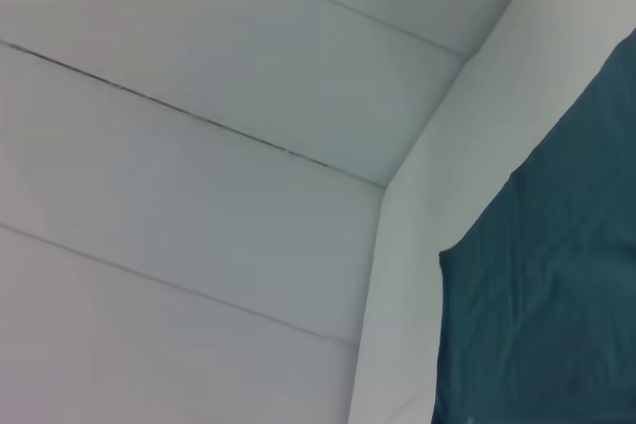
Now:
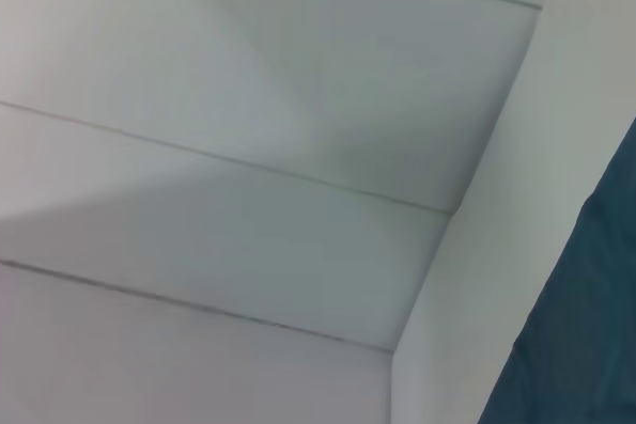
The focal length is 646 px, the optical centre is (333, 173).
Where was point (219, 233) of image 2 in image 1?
[229, 45]
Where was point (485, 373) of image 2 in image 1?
[476, 206]
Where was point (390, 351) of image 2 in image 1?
[383, 187]
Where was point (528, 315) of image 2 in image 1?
[532, 154]
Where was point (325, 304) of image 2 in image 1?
[326, 133]
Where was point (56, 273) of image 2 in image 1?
[61, 63]
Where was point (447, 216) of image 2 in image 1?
[463, 59]
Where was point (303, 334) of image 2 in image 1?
[300, 159]
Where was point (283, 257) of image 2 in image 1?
[291, 80]
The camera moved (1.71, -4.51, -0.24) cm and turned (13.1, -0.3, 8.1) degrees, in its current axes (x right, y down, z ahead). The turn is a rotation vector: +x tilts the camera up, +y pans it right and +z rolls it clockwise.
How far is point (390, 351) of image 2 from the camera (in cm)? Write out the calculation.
Match in image 1: (383, 187)
Lens distortion: small
With the camera's turn undone = (383, 187) rotated by (-13.1, 0.3, -8.1) degrees = (400, 330)
Shift in y = 330 - 351 = -21 px
Pixels from centre = 330 - 173 = 157 px
Depth = (focal length * move down - pixels from centre * move ahead) / shift = (646 * (-4.51) - 157 * (-0.24)) / (-21) = (-2913.46 - (-37.68)) / (-21) = -2875.78 / (-21) = 136.9 cm
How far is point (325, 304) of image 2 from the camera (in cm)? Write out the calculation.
Match in image 1: (326, 133)
Lens distortion: small
With the camera's turn undone = (326, 133) rotated by (-13.1, 0.3, -8.1) degrees = (334, 282)
Shift in y = 282 - 304 = -22 px
Pixels from centre = 282 - 173 = 109 px
Depth = (focal length * move down - pixels from centre * move ahead) / shift = (646 * (-4.51) - 109 * (-0.24)) / (-22) = (-2913.46 - (-26.16)) / (-22) = -2887.3 / (-22) = 131.2 cm
